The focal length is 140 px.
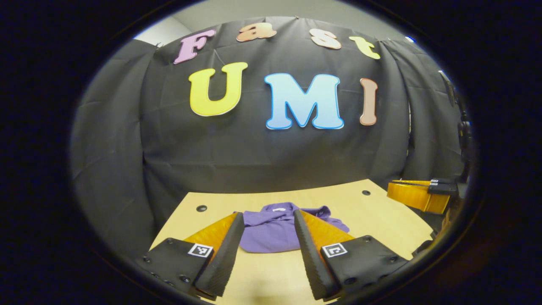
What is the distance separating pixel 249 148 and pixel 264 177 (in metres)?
0.199

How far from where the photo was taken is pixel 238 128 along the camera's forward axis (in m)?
0.672

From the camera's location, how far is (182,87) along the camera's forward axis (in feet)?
1.987

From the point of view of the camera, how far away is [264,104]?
0.650 meters

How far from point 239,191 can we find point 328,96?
784 millimetres

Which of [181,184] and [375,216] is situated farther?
[181,184]

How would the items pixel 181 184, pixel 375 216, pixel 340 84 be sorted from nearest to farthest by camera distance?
1. pixel 375 216
2. pixel 340 84
3. pixel 181 184

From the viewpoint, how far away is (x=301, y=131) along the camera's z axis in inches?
26.30

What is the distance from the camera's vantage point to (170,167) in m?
0.720

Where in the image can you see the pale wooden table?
(262, 275)

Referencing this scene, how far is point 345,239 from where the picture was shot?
72 mm

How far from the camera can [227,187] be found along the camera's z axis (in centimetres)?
73.5

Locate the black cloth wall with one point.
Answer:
(254, 148)

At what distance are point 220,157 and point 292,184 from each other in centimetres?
43.5

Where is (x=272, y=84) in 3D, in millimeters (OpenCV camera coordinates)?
(8, -419, 601)

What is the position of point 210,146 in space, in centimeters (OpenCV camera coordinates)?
(-32.9, -6.0, 68.6)

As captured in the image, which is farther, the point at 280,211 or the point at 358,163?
the point at 358,163

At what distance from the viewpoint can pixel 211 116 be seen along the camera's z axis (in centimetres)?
64.9

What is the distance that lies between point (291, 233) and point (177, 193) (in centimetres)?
84.1
